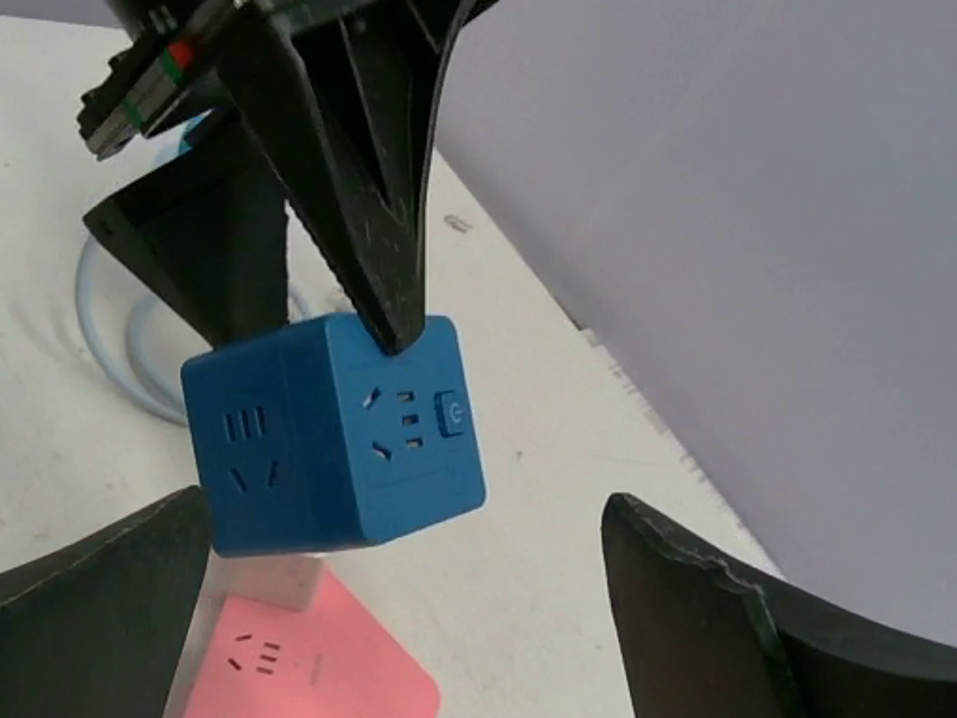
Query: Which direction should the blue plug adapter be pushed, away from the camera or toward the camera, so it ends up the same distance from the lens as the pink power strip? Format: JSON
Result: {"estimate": "away from the camera"}
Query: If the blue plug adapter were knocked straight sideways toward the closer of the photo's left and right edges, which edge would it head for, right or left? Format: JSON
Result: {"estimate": "left"}
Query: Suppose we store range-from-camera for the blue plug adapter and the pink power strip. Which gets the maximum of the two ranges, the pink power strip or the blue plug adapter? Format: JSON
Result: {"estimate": "the pink power strip"}
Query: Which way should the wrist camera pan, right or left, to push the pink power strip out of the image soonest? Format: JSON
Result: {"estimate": "right"}
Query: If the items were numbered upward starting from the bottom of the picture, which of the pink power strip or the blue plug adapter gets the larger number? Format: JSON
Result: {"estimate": "the blue plug adapter"}
